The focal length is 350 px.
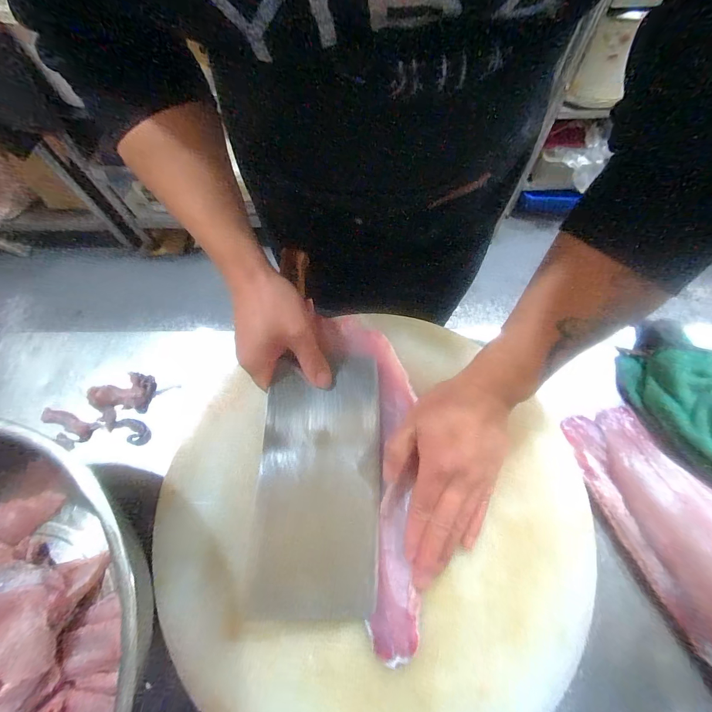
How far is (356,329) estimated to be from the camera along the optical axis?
0.41 metres

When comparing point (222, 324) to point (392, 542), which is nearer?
point (392, 542)

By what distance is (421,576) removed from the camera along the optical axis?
301 mm

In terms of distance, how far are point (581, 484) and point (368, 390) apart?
0.22 metres

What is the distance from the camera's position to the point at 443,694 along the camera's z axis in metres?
0.28

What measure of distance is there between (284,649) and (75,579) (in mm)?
214

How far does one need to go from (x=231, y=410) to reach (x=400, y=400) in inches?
7.16

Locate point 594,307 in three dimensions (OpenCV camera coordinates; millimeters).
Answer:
(172, -35, 254)

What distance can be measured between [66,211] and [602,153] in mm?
1867

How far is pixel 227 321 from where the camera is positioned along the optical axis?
54.34 inches

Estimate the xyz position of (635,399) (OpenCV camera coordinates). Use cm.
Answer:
(31.1, 4.9, 39.4)

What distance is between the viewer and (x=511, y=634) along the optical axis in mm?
292

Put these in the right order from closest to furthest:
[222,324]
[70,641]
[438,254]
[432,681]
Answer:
[432,681] → [70,641] → [438,254] → [222,324]

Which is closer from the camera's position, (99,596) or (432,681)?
(432,681)

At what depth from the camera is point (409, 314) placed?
1.632ft

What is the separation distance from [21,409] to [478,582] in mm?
547

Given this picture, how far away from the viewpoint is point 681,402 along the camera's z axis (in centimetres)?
36.3

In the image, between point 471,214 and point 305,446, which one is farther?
point 471,214

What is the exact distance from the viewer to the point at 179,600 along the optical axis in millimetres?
313

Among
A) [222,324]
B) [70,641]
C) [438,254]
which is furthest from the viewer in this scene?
[222,324]

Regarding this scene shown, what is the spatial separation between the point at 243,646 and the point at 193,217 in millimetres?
372

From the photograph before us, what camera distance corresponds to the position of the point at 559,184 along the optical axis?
4.141 ft

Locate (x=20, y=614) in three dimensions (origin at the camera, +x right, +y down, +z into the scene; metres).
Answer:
(-0.290, 0.223, 0.306)
